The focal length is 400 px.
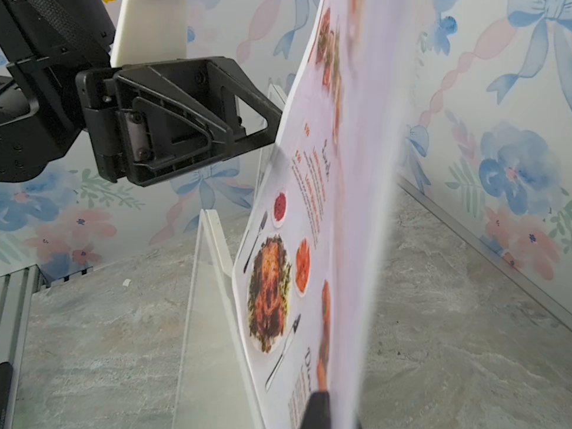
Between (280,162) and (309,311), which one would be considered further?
(280,162)

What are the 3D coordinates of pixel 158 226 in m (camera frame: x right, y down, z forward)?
(-0.256, 0.020, 0.865)

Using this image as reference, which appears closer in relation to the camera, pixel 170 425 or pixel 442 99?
pixel 170 425

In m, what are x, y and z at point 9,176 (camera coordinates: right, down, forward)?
(-0.205, -0.028, 0.331)

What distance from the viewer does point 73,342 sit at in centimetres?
66.1

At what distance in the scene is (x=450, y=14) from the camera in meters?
0.591

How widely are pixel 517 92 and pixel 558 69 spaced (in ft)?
0.232

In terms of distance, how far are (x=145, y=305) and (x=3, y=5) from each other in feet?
1.630

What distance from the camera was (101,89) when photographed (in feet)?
0.824

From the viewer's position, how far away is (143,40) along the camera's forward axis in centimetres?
25.8

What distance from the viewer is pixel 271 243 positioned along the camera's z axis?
20.2cm

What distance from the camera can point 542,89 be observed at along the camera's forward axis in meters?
0.482

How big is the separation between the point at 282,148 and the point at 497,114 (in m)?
0.485

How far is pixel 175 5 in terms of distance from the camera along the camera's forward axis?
25.4 centimetres

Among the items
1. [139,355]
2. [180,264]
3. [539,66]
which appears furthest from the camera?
[180,264]

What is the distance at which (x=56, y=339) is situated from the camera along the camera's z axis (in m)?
0.672

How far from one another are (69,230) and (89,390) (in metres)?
0.319
